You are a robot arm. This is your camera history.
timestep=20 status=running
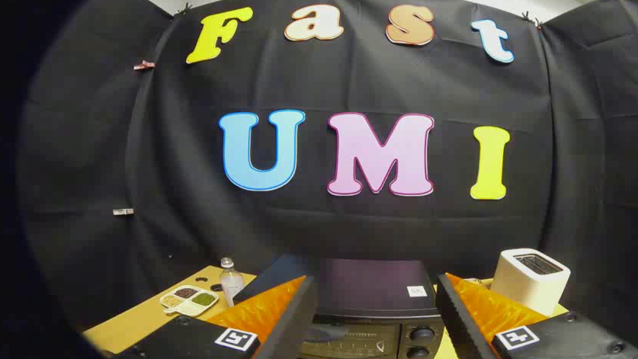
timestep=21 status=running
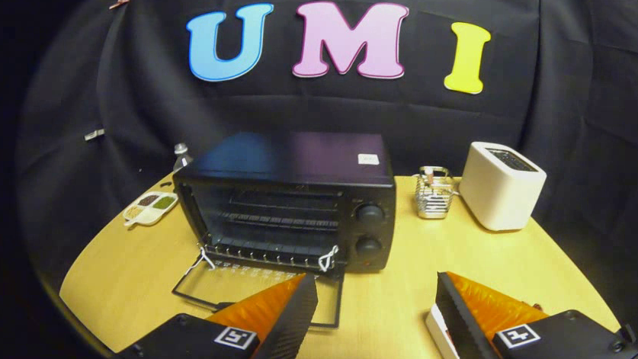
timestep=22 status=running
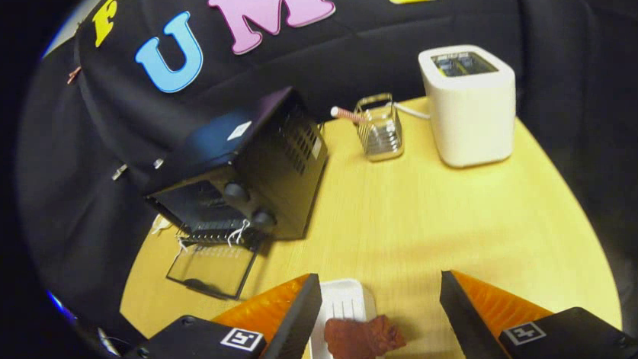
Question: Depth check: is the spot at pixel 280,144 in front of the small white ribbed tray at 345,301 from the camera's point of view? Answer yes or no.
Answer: no

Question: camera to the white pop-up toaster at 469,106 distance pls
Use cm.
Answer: Looks like 26.8 centimetres.

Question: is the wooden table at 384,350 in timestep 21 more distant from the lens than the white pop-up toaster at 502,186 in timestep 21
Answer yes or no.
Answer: no

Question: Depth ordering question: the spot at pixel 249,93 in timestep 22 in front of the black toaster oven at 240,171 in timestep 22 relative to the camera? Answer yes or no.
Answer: no

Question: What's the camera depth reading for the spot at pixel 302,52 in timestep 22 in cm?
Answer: That's 67.4 centimetres.

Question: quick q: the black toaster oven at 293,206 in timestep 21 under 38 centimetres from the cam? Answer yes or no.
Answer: no

